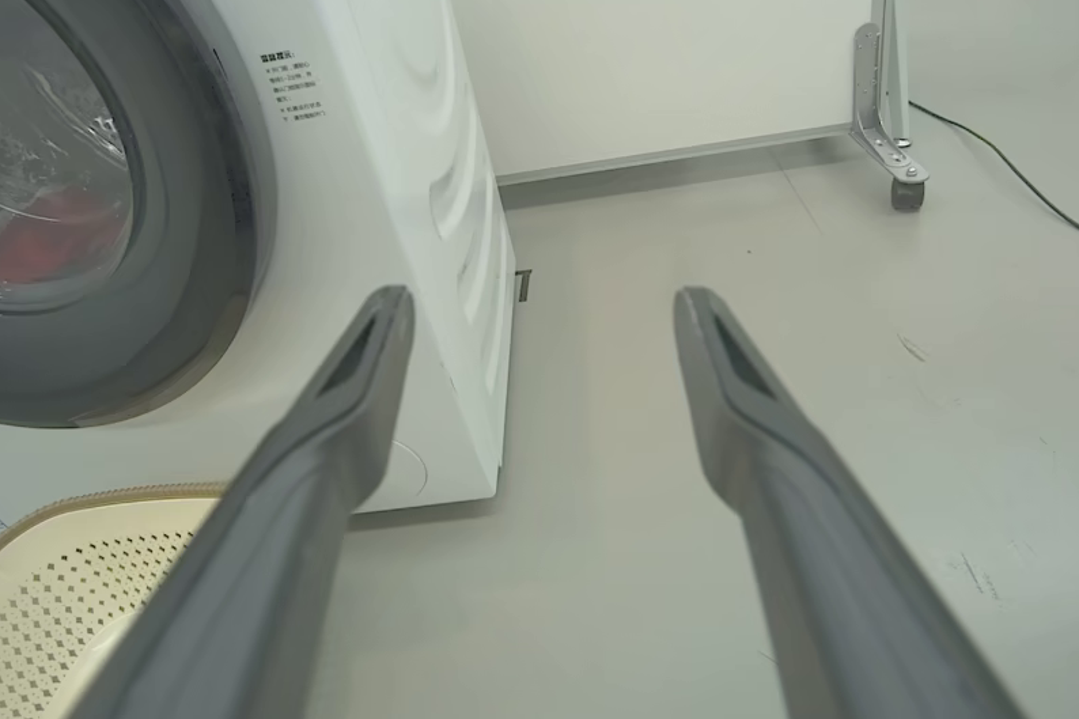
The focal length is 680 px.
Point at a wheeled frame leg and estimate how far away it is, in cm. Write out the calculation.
Position in the image: (871, 135)
Opposite edges: (853, 46), (908, 210)
Span in the image = √((908 − 853)² + (210 − 46)²) = 173 px
True span ≈ 26.3 cm
Distance from the camera = focal length × true span ÷ span in the image = 680 × 26.3 ÷ 173 = 103.4 cm
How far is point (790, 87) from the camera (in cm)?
103.9
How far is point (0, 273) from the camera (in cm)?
55.8
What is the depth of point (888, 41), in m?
1.001
